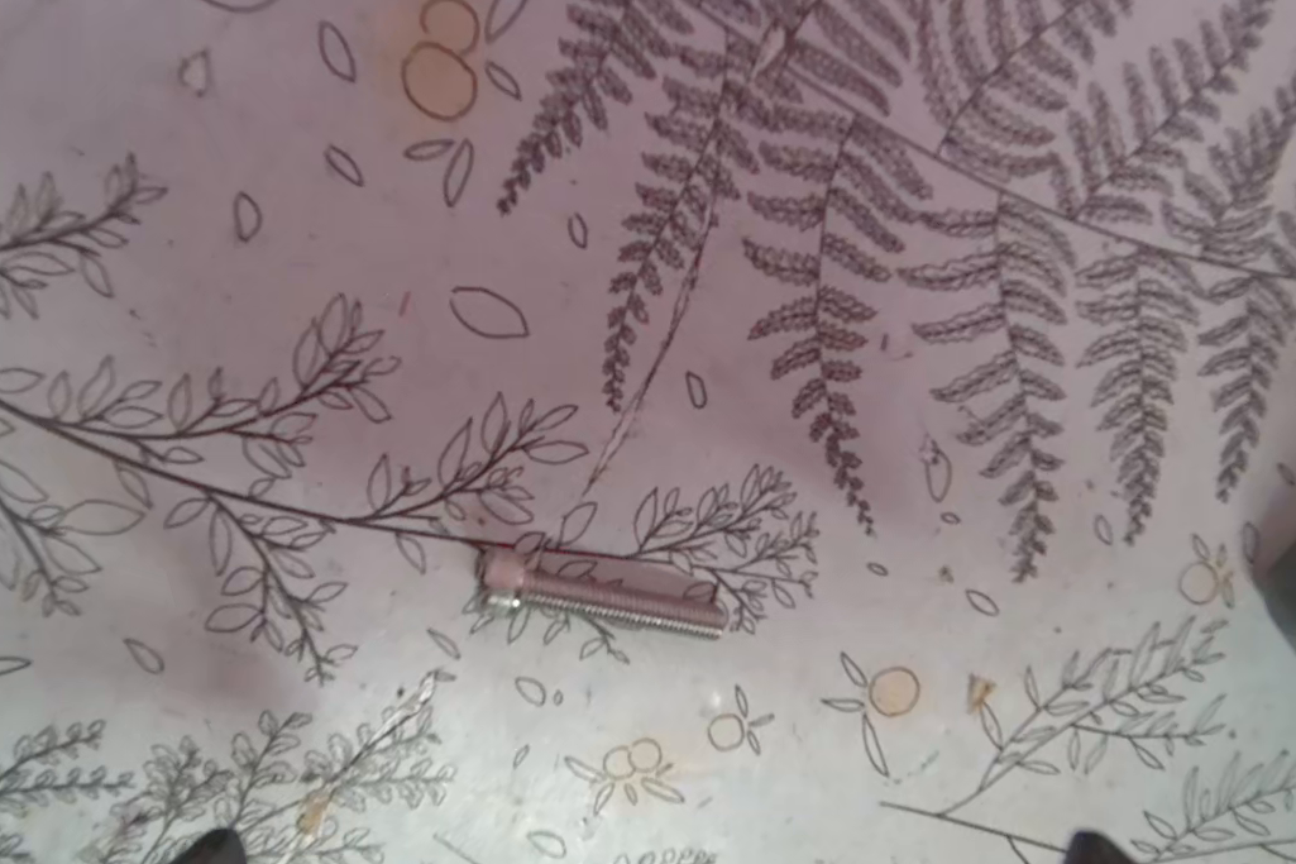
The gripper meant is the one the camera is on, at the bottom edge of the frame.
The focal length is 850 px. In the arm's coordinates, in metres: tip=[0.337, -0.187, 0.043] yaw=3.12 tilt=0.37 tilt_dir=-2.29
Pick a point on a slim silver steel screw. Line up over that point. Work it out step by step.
Slim silver steel screw: at (519, 588)
Where the gripper would land: (614, 708)
Gap right in the image ≈ -0.013 m
Gap up in the image ≈ 0.022 m
Image right, in the arm's axes = (cos(yaw), sin(yaw)) = (cos(3.12), sin(3.12)) = (-1.000, 0.022)
Image up, in the arm's axes = (-sin(yaw), cos(yaw)) = (-0.022, -1.000)
Move = gap right × image right + gap up × image up = -0.013 × (-1.000, 0.022) + 0.022 × (-0.022, -1.000) = (0.013, -0.022) m
Goal = tip + move = (0.337, -0.187) + (0.013, -0.022) = (0.350, -0.209) m
Distance to move = √(0.013² + (-0.022)²) = 0.026 m
Lined up before the move (within 0.02 m)? 0.026 ≥ 0.02, so no
